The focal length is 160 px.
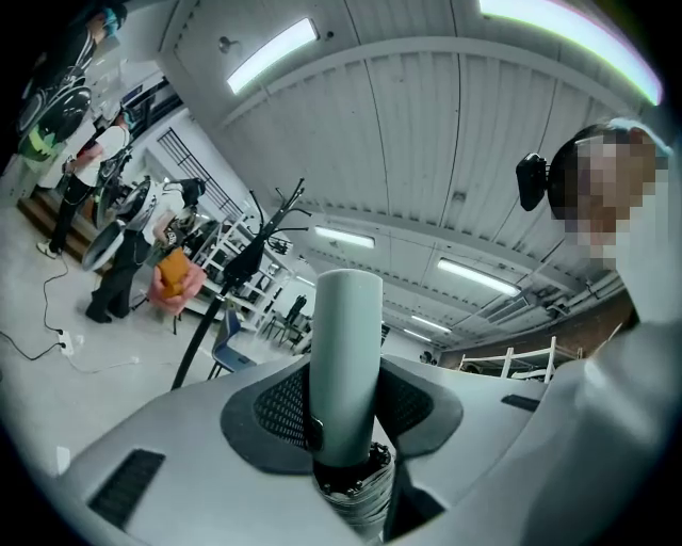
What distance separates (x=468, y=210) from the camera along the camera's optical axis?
57.92 inches

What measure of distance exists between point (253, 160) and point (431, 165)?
2.919 m

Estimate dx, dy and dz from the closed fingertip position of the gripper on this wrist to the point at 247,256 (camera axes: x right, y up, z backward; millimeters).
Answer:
(-468, 143, -628)

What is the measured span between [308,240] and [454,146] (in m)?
3.811

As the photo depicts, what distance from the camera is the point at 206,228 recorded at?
2.618 m

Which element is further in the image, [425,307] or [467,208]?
[425,307]

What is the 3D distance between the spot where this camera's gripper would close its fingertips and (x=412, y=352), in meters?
6.011

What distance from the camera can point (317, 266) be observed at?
483.0cm

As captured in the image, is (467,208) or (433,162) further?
(467,208)

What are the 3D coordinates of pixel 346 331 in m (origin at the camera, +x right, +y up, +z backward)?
(0.003, -0.027, -0.074)

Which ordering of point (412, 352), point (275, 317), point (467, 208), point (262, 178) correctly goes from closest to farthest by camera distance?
point (467, 208), point (262, 178), point (275, 317), point (412, 352)

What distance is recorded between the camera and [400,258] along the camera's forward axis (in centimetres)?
298.2

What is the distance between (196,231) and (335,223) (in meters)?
2.926

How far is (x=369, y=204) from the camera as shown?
2220 mm

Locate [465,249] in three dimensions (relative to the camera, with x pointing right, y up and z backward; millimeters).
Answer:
(1581, 322, -1722)

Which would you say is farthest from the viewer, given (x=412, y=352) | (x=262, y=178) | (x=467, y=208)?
(x=412, y=352)

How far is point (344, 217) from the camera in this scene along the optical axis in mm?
2451

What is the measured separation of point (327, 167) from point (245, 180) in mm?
2348

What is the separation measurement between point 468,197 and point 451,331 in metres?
3.986

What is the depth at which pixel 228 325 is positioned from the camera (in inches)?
43.21

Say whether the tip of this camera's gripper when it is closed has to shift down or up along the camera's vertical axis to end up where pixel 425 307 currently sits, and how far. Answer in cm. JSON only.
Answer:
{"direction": "down", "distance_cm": 90.4}

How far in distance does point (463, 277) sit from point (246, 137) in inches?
171.43

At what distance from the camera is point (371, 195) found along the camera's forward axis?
205.9cm

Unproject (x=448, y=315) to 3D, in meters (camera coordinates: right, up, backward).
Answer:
(3.017, -1.136, -3.929)

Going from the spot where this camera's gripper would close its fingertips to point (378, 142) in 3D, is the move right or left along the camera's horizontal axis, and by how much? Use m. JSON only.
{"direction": "right", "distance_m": 0.392}

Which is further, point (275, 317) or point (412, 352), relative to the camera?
point (412, 352)

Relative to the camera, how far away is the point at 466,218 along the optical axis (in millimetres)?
1562
